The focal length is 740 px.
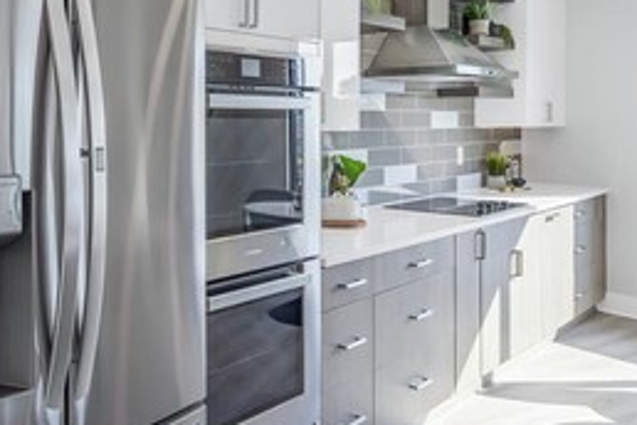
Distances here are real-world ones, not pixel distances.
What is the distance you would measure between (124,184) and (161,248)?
19 centimetres

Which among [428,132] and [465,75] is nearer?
[465,75]

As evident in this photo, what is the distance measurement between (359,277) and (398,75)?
4.35ft

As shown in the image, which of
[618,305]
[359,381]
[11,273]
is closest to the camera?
[11,273]

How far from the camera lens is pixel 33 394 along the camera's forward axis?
52.7 inches

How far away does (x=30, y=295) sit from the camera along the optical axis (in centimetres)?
132

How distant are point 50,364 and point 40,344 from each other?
5 centimetres

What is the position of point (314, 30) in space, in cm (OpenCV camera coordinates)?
(-2, -62, 256)

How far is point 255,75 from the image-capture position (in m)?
2.17

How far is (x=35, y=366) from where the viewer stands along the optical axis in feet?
4.40

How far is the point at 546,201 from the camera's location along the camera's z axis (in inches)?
187

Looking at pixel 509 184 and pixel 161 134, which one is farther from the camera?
pixel 509 184

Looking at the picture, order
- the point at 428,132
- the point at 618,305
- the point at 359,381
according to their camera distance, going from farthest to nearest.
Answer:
the point at 618,305, the point at 428,132, the point at 359,381

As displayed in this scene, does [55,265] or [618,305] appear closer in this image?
[55,265]

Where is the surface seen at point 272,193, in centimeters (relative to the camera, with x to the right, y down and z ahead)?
(-15, -6, 231)

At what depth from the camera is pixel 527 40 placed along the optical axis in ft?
17.0

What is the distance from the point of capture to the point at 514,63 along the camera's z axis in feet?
17.1

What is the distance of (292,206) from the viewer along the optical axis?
7.84 ft

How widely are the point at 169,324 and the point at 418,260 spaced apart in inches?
70.2

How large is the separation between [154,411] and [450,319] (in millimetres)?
2183

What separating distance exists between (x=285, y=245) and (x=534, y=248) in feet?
8.30

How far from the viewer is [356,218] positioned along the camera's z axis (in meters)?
3.49

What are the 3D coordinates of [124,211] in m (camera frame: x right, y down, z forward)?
(-0.41, 0.00, 1.52)
